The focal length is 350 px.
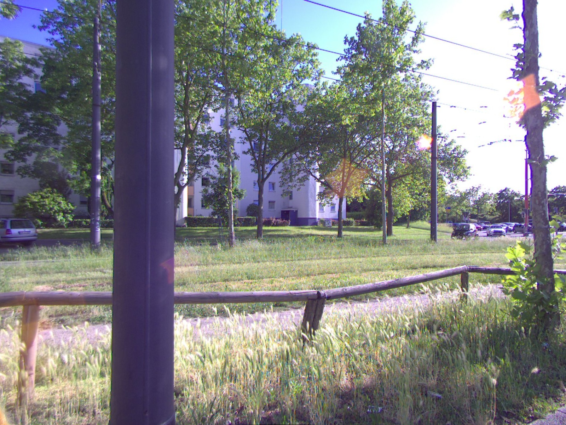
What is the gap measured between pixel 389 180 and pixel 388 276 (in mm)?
29459

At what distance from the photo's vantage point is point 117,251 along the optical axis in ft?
41.4

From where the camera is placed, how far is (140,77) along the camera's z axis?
1.81 metres

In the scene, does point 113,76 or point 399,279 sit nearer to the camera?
point 113,76

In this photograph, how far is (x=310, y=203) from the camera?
52009 millimetres

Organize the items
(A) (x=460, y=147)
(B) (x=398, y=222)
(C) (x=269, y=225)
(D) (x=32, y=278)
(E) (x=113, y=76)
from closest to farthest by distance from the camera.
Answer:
(E) (x=113, y=76), (D) (x=32, y=278), (A) (x=460, y=147), (C) (x=269, y=225), (B) (x=398, y=222)

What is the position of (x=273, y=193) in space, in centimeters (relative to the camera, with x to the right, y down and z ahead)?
(-139, -278, 5330)

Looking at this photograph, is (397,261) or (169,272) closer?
(169,272)

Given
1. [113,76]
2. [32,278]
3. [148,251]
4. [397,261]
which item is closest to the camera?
[113,76]

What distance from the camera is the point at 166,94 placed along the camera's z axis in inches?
77.1

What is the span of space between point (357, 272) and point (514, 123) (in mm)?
5057

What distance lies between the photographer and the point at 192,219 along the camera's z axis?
40665 mm

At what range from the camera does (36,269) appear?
8.78 metres

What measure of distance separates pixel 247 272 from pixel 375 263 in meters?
4.13

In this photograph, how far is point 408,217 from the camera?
67518 millimetres

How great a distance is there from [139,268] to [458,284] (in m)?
7.62

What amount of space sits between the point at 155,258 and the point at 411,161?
24.7 m

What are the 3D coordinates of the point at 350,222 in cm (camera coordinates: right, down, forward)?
(1081, 163, 5571)

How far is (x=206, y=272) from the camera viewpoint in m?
8.16

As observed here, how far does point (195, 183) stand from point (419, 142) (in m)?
28.7

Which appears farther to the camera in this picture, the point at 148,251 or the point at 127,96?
the point at 148,251

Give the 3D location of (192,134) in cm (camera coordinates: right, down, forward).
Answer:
(-589, -486, 2276)

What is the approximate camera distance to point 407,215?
6762cm
